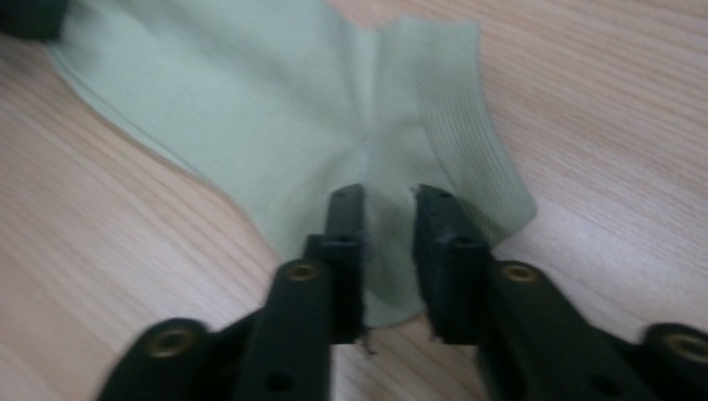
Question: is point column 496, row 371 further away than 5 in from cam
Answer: No.

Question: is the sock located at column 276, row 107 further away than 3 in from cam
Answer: Yes.

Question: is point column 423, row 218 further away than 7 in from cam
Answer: No.

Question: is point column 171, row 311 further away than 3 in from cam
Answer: Yes.

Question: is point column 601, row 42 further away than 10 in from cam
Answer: No.

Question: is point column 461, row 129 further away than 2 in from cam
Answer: Yes.

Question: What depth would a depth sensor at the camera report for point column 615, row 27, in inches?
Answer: 5 in.

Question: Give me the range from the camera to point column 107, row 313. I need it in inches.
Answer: 5 in.

